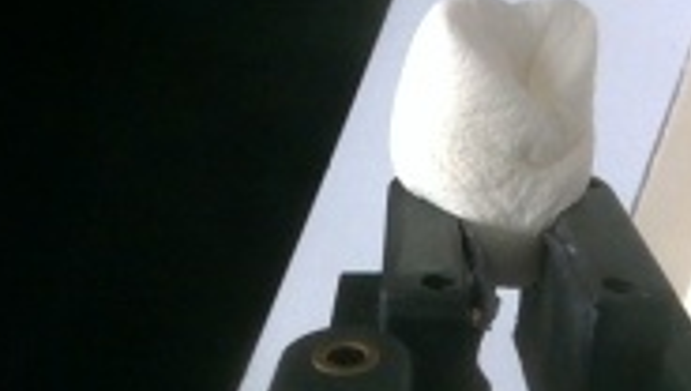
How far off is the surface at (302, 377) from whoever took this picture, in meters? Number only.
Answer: 0.072
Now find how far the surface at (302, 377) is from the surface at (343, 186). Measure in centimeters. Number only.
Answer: 36.0
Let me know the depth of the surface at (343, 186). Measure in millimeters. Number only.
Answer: 431
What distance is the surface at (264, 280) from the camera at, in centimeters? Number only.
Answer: 112.3
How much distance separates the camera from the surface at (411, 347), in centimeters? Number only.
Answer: 8.3
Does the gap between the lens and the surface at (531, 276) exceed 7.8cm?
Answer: yes
